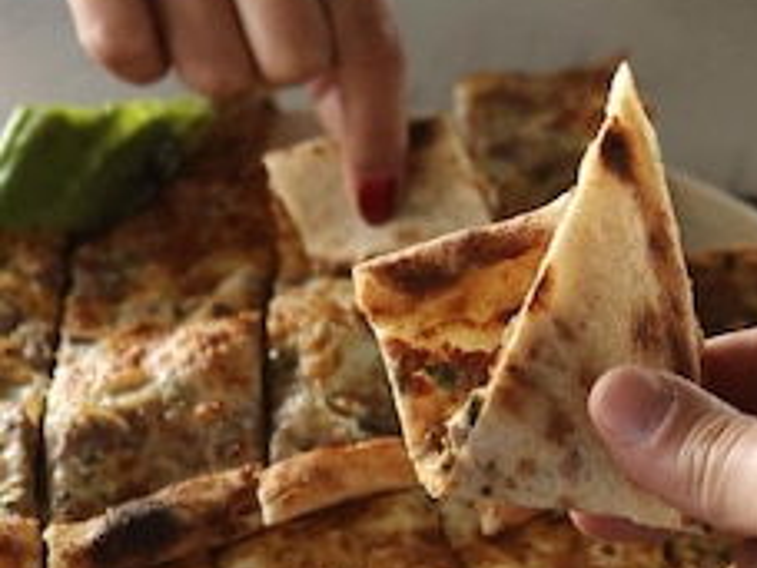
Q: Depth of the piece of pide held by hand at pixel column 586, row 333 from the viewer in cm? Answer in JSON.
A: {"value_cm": 87.0}
